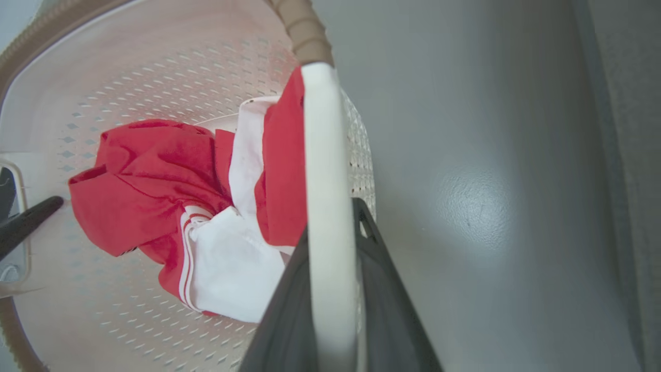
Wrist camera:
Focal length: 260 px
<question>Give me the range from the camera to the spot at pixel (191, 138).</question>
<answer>Close to 20.6 cm.</answer>
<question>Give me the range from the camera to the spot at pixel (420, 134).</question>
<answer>Close to 28.3 cm.</answer>
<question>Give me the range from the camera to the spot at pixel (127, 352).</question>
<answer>Close to 20.6 cm.</answer>
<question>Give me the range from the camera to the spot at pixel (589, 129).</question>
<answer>Close to 22.0 cm.</answer>
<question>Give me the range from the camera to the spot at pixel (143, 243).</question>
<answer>Close to 19.4 cm.</answer>
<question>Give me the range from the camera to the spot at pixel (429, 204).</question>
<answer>Close to 27.5 cm.</answer>
